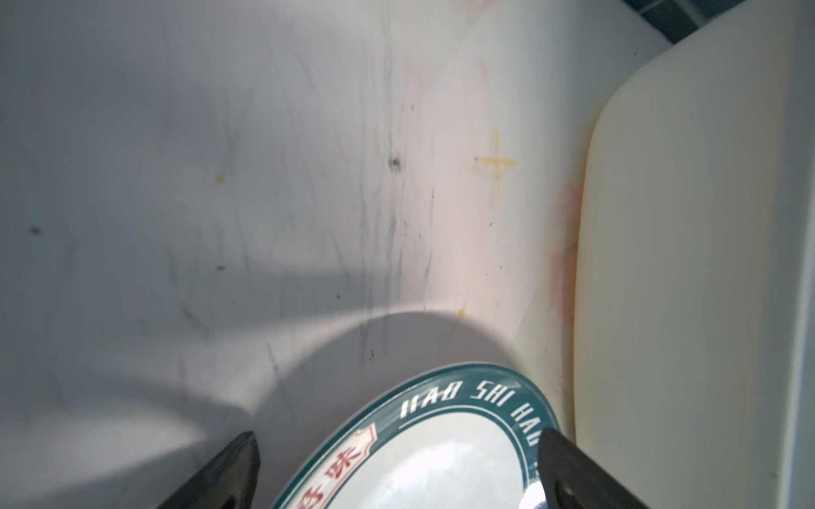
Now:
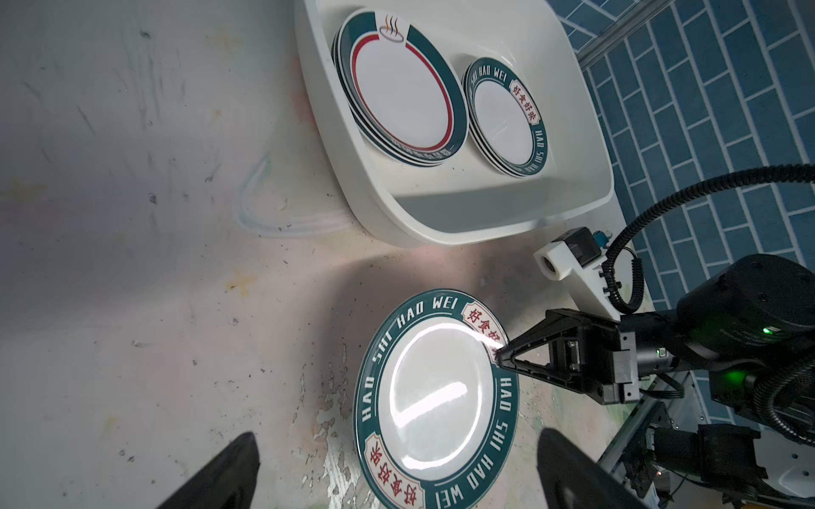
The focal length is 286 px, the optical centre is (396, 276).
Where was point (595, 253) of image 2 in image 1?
moved
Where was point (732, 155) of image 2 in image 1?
out of view
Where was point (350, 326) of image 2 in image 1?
out of view
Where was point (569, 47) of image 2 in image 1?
out of view
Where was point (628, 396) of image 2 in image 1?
out of view
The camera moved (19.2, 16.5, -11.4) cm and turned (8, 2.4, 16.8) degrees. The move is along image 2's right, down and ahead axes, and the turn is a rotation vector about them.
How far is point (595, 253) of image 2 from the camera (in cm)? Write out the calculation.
Match in image 1: it moved, so can't triangulate
Estimated depth: about 27.6 cm
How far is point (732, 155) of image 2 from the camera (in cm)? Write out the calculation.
Match in image 1: out of view, so can't triangulate
Estimated depth: about 57.9 cm
